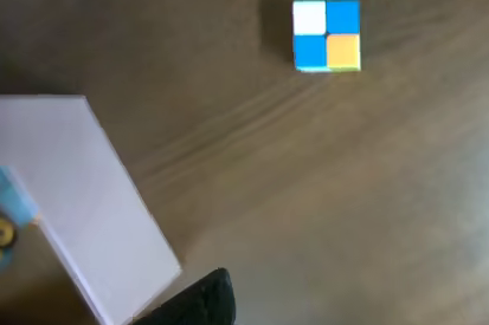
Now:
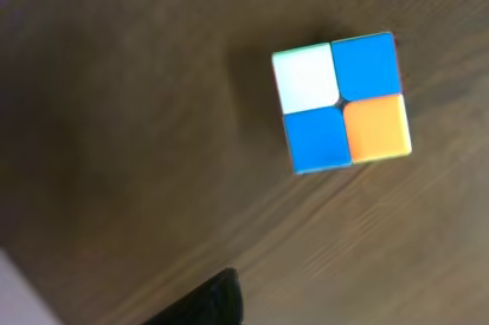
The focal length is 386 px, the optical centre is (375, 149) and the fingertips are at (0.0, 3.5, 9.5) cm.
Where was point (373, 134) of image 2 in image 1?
[340, 53]
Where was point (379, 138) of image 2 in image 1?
[343, 56]
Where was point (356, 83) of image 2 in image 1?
[336, 24]
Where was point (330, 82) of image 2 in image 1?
[322, 22]
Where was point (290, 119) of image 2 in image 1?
[297, 39]
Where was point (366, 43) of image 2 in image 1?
[344, 3]
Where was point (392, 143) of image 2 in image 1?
[350, 60]
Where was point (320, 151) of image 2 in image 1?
[311, 59]
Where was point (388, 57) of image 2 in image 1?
[355, 13]
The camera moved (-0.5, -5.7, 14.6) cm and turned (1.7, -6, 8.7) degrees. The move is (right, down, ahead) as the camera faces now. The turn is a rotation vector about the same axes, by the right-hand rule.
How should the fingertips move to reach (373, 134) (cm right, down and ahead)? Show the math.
Same point in image 1: (340, 53)
Lens distortion: small
Corrected for the turn = (340, 53) rotated by (-1.7, 6, -8.7) degrees = (367, 69)
Shift in y = 69 - 134 = -65 px
Pixels from centre = 69 - 149 = -80 px
Depth = (focal length * move down - pixels from centre * move ahead) / shift = (386 * (-5.7) - (-80) * 14.6) / (-65) = (-2200.2 - (-1168)) / (-65) = -1032.2 / (-65) = 15.9 cm
Right of the camera = (x - centre x) * depth / focal length = (373 - 375) * 15.9 / 386 = -0.1 cm
Down from the camera = (y - centre y) * depth / focal length = (134 - 149) * 15.9 / 386 = -0.6 cm
From the fingertips = (right, down, depth) - fingertips = (-0.1, -0.6, 15.9) - (0.0, 3.5, 9.5) = (-0.1, -4.1, 6.4) cm
Between the fingers? no
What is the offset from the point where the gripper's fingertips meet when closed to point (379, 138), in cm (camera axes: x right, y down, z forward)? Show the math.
Same point in image 1: (343, 56)
Lens distortion: small
Corrected for the turn = (343, 56) rotated by (-1.7, 6, -8.7) degrees = (371, 71)
Shift in y = 71 - 138 = -67 px
Pixels from centre = 71 - 149 = -78 px
Depth = (focal length * move down - pixels from centre * move ahead) / shift = (386 * (-5.7) - (-78) * 14.6) / (-67) = (-2200.2 - (-1138.8)) / (-67) = -1061.4 / (-67) = 15.8 cm
Right of the camera = (x - centre x) * depth / focal length = (379 - 375) * 15.8 / 386 = 0.2 cm
Down from the camera = (y - centre y) * depth / focal length = (138 - 149) * 15.8 / 386 = -0.5 cm
From the fingertips = (right, down, depth) - fingertips = (0.2, -0.5, 15.8) - (0.0, 3.5, 9.5) = (0.2, -4.0, 6.3) cm
Between the fingers? no
